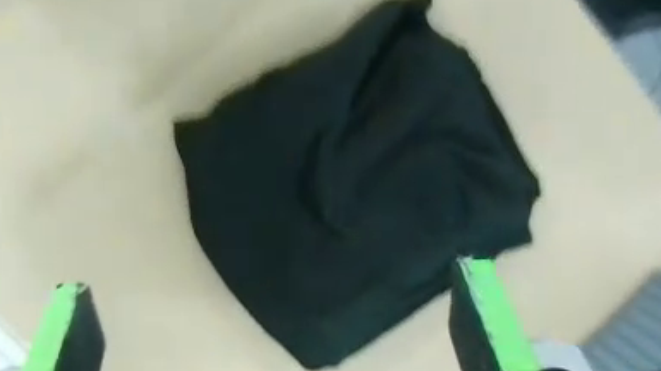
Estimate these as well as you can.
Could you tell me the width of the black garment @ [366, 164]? 10.0 inches
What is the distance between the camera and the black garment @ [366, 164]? 18.1 inches
